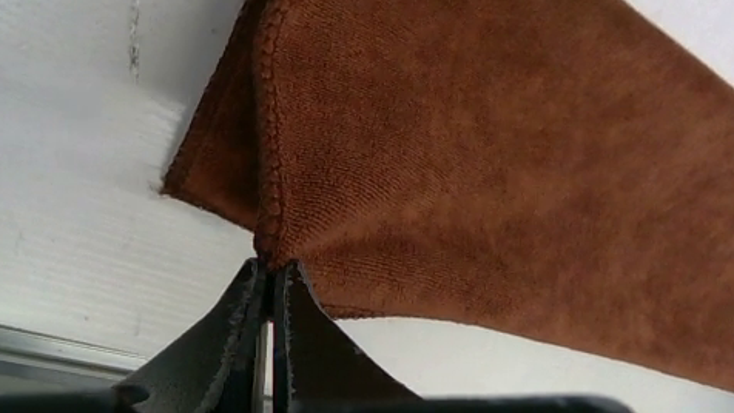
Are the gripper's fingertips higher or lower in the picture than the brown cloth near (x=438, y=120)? lower
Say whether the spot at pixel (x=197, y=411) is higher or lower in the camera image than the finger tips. lower
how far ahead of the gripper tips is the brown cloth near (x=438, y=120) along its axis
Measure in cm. 8.0 cm
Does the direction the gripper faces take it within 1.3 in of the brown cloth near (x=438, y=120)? no
